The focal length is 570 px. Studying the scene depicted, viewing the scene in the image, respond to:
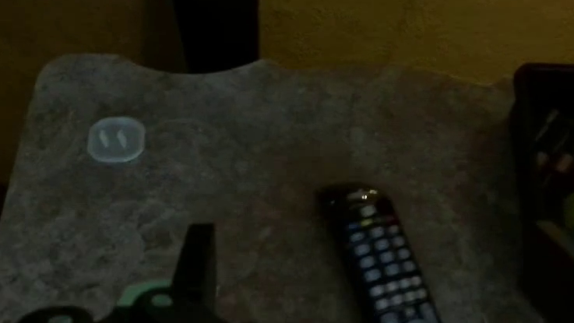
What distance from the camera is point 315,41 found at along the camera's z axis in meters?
1.176

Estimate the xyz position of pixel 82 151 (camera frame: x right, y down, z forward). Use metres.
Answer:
(-0.146, -0.007, 0.401)

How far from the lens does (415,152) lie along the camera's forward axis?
40.4 cm

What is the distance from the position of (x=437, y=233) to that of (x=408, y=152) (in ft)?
0.198

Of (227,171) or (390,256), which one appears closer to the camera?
(390,256)

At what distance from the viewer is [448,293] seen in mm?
367

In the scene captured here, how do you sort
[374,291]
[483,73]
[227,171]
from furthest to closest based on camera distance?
[483,73] → [227,171] → [374,291]

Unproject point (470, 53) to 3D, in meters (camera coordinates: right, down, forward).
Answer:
(0.368, -0.218, 1.169)

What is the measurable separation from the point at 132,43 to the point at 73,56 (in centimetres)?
81.0

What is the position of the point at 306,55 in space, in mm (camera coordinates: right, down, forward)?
(39, -215, 1167)

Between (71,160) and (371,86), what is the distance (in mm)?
222

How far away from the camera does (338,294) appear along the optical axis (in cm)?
36.6

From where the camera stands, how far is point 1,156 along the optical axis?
42.95 inches

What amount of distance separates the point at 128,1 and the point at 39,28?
0.198 m

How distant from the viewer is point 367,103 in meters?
0.419

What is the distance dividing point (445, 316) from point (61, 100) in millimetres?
306

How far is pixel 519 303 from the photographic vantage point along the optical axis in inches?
14.37

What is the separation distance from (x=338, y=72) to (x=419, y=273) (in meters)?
0.159

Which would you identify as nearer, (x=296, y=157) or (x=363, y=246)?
(x=363, y=246)

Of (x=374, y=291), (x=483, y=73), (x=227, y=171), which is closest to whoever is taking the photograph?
(x=374, y=291)

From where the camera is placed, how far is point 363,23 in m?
1.189

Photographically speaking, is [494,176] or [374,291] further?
[494,176]

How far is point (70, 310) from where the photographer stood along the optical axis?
10.8 cm
